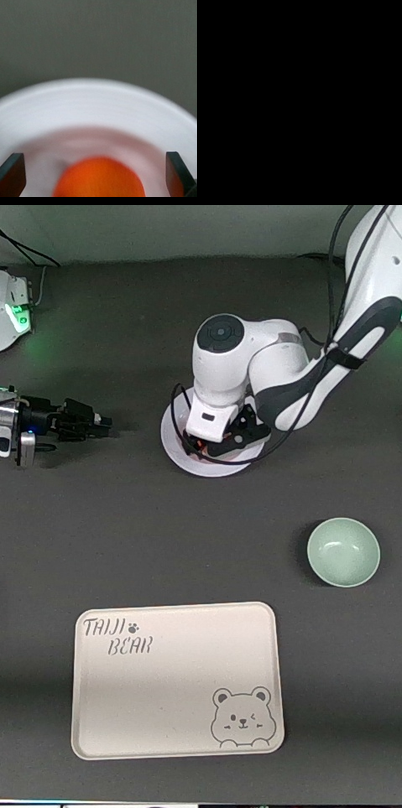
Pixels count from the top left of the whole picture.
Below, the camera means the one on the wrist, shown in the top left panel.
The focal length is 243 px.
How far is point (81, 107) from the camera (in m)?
0.16
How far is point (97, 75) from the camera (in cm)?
18.4
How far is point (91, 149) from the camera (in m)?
0.18
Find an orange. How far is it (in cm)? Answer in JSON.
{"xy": [100, 189], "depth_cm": 14.7}
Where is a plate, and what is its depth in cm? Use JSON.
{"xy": [85, 105], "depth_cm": 16.4}
